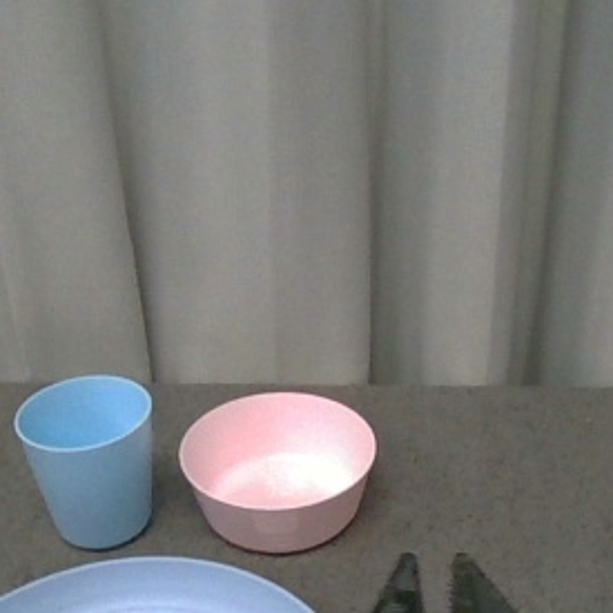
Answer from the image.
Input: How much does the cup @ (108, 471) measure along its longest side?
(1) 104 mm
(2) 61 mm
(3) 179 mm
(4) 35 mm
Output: (1) 104 mm
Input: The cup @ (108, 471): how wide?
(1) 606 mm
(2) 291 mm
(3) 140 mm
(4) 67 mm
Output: (4) 67 mm
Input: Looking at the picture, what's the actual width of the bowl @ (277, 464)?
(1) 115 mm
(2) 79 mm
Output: (1) 115 mm
